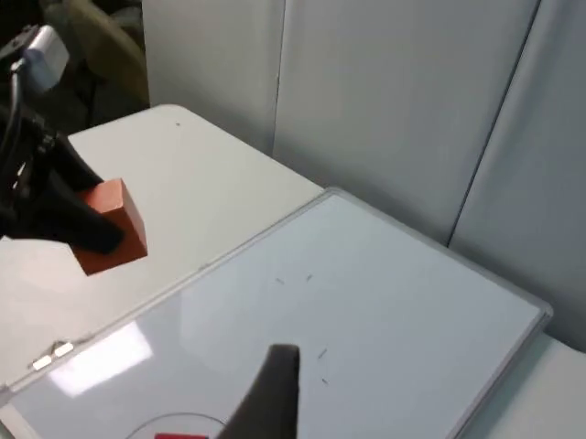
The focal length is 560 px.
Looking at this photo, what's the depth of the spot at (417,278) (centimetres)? 79.1
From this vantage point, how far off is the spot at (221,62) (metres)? 1.066
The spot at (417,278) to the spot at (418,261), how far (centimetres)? 3.9
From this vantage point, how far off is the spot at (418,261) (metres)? 0.821
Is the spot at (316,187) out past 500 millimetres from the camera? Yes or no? yes
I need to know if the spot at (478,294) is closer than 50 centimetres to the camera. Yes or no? no
